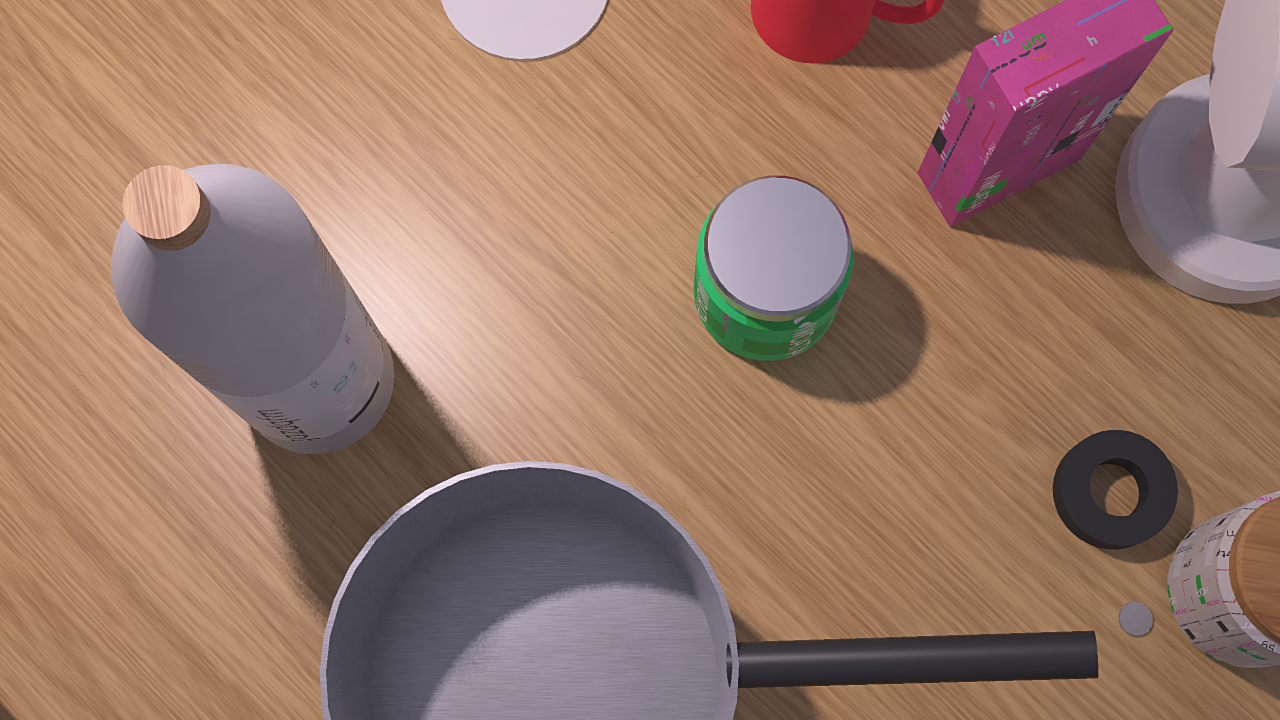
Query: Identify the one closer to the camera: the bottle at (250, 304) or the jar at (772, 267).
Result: the bottle
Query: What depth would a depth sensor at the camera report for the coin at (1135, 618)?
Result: 92 centimeters
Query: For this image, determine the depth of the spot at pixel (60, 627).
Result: 92 centimeters
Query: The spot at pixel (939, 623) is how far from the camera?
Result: 92 centimeters
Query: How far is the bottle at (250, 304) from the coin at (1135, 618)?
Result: 51 centimeters
